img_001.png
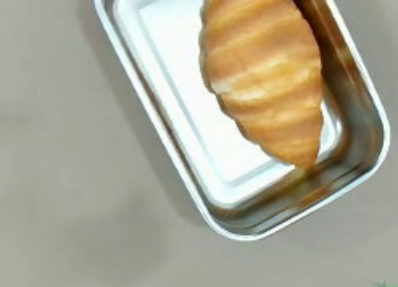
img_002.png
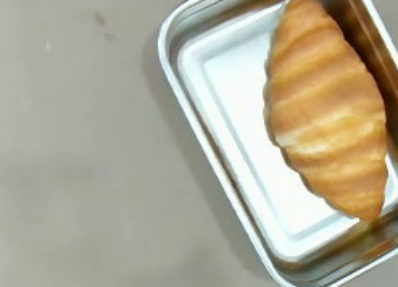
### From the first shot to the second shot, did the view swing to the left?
Yes.

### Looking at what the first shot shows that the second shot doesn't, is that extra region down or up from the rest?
Down.

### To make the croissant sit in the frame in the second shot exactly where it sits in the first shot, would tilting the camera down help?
Yes.

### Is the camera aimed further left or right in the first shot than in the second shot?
Right.

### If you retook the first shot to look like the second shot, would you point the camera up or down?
Up.

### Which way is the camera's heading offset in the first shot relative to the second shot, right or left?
Right.

